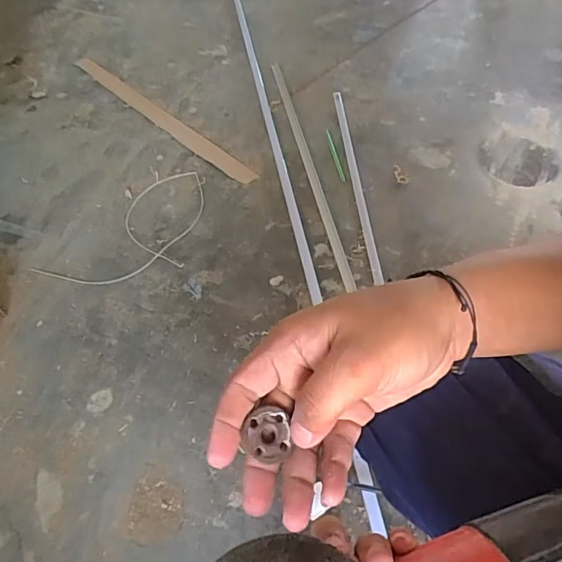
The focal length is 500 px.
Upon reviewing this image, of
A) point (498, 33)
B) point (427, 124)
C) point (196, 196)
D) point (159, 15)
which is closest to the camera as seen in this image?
point (196, 196)

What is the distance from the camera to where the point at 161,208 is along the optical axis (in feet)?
3.251

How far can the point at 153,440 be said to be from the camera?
2.316 ft

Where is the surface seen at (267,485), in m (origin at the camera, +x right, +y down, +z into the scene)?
(-0.007, 0.105, 0.255)

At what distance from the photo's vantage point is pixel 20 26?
4.700 feet

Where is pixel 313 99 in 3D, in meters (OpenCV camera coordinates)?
(0.080, -0.440, 1.207)

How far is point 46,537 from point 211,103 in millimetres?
946

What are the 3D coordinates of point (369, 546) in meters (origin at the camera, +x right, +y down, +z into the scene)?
(0.047, 0.140, 0.261)

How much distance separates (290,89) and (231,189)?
0.383m

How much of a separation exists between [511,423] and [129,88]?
118.1cm

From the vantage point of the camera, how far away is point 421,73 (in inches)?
49.66

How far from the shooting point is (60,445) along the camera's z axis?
27.84 inches

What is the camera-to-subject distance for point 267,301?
33.39 inches

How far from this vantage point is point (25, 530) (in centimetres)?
63.7

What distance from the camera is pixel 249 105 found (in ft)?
3.849

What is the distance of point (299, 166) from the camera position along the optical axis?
103.5cm

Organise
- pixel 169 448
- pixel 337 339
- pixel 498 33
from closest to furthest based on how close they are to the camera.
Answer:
1. pixel 337 339
2. pixel 169 448
3. pixel 498 33

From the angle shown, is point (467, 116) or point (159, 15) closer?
point (467, 116)

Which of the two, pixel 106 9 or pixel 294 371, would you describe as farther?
pixel 106 9

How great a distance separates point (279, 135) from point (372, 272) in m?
0.428

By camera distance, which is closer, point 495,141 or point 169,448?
point 169,448

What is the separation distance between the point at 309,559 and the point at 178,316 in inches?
24.32

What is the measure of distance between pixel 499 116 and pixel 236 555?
114.1 cm
